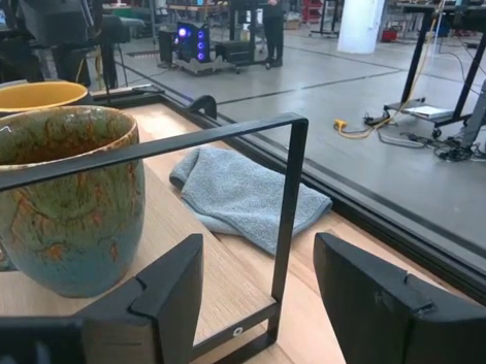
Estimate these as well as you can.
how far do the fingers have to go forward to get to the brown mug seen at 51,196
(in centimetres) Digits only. 6.3
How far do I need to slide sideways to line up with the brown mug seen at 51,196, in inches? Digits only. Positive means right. -4.0
